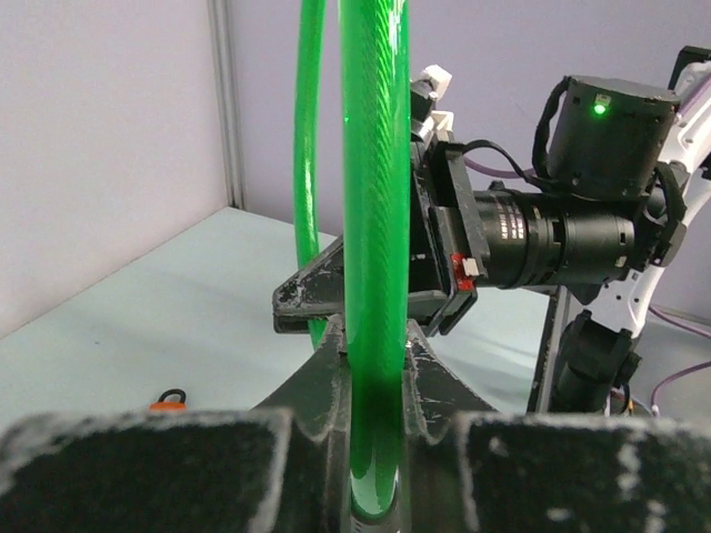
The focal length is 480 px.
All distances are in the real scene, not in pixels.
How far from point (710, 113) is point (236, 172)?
0.906 metres

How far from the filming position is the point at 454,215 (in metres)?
0.241

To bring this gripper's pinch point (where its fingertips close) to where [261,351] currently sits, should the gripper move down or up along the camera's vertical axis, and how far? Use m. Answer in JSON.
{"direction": "down", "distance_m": 0.102}

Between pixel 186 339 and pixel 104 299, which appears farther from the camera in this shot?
pixel 104 299

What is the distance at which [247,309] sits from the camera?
2.538 ft

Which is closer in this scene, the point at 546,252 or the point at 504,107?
the point at 546,252

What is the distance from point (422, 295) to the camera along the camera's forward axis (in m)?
0.224

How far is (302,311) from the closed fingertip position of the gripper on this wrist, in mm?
78

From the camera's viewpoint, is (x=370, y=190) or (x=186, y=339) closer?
(x=370, y=190)

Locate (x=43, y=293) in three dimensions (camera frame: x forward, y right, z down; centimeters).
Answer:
(74.6, -46.7, 4.1)

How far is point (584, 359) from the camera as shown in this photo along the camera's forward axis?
0.550 metres

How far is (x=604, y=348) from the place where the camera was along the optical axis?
0.530 m

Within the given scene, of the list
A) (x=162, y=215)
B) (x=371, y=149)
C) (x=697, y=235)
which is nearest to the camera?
(x=371, y=149)

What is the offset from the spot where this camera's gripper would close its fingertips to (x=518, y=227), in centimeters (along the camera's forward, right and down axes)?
(10.3, 8.0, -4.0)

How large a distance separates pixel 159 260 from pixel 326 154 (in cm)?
37.4

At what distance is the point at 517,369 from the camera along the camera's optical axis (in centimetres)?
68.6

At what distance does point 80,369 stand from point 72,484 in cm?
71.7

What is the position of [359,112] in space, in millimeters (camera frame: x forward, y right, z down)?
(84, 1, -27)

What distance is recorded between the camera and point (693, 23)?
617 millimetres

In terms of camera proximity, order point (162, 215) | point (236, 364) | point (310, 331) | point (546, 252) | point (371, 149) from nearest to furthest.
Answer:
point (371, 149), point (310, 331), point (546, 252), point (236, 364), point (162, 215)

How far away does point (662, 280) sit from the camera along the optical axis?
0.793 m

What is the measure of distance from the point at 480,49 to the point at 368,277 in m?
0.774

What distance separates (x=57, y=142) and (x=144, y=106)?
0.169 metres

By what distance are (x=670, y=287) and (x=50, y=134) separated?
100.6 centimetres

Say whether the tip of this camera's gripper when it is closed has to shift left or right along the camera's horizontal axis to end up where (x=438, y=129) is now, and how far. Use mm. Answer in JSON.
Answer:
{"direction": "right", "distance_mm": 42}

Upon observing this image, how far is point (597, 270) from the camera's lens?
10.52 inches

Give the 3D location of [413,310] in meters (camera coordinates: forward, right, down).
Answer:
(0.226, 0.028, 0.021)
